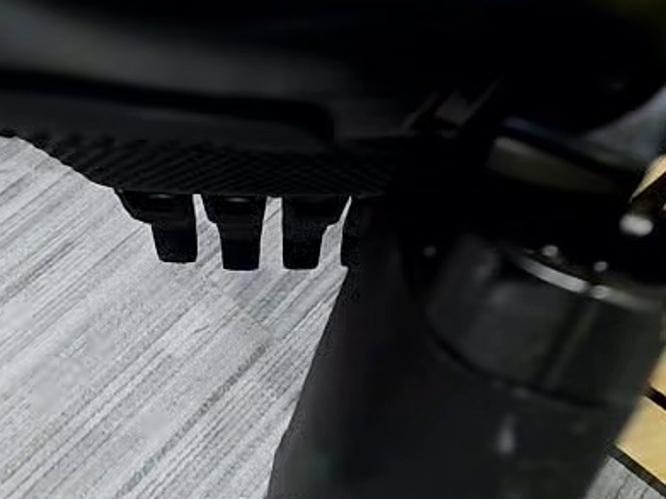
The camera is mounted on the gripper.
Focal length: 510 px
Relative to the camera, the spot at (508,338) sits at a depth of 5 cm.
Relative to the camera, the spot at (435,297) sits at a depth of 5 cm.
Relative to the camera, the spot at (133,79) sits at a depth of 5 cm.
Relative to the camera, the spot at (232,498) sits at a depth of 55 cm.
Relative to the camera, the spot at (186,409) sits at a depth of 60 cm.
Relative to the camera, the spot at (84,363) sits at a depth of 61 cm.
